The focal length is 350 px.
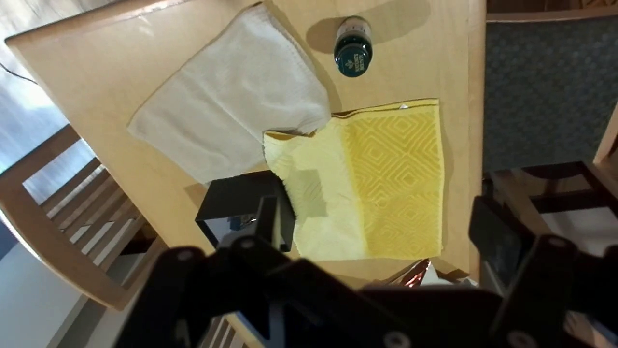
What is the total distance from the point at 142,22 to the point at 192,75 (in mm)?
104

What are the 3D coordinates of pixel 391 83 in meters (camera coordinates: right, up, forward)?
(0.128, 0.145, 0.564)

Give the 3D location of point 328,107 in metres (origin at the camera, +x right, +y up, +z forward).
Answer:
(0.029, 0.111, 0.580)

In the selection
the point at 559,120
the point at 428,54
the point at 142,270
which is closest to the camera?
the point at 428,54

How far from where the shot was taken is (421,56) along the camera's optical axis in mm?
531

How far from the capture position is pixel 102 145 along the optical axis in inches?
28.29

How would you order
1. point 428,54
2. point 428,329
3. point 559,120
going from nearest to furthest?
point 428,329
point 428,54
point 559,120

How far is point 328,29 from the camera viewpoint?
522 millimetres

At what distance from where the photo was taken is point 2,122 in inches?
75.67

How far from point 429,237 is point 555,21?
0.545 meters

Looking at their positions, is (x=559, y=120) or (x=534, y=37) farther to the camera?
(x=559, y=120)

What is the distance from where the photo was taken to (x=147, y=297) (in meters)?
0.090

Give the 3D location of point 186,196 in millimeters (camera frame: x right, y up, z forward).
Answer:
(-277, -49, 789)

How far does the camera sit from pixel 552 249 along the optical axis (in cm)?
11.3

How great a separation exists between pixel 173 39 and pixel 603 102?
3.146 feet

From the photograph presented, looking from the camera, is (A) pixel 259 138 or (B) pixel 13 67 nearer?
(A) pixel 259 138

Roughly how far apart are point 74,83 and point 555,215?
177.3 centimetres

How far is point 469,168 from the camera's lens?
652mm

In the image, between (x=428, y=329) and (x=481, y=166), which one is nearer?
(x=428, y=329)

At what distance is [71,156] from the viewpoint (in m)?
0.982

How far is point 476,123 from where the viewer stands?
592mm

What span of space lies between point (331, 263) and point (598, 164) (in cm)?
78.2

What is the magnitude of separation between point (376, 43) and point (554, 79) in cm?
54.6
